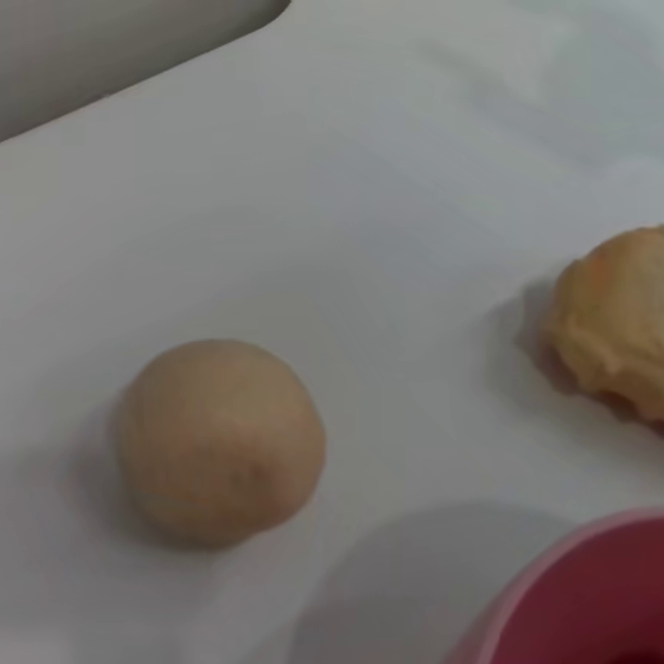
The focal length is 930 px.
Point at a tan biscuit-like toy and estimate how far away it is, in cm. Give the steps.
Location: (634, 326)
Opposite edges: (616, 236), (616, 413)
Size in pixels = 413 - 236 = 177 px
Real size ≈ 5.9 cm
Depth = focal length * real size / size in pixels = 930 * 5.9 / 177 = 31.0 cm
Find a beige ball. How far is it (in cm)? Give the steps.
Location: (221, 442)
Opposite edges: (171, 348), (262, 531)
Size in pixels = sqrt((262 - 171)^2 + (531 - 348)^2) = 204 px
Real size ≈ 5.8 cm
Depth = focal length * real size / size in pixels = 930 * 5.8 / 204 = 26.4 cm
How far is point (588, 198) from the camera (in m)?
0.362
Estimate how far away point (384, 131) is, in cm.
37.6
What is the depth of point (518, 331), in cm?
32.7
